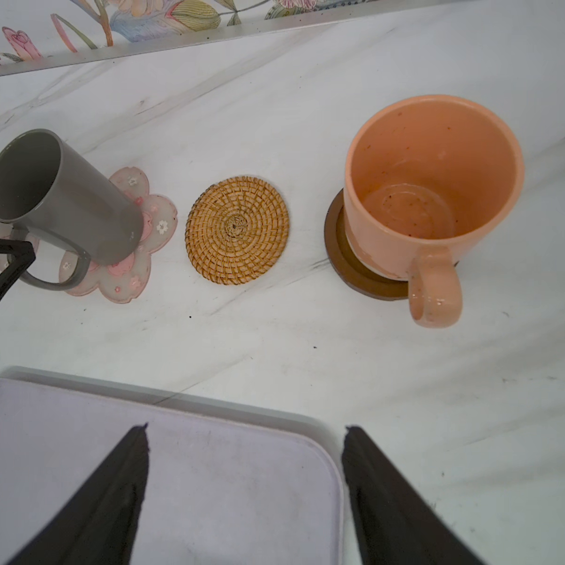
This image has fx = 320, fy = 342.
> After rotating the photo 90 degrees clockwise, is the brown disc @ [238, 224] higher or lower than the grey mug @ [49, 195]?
lower
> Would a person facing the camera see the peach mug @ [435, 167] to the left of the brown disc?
yes
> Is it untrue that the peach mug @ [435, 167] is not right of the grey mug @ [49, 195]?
yes
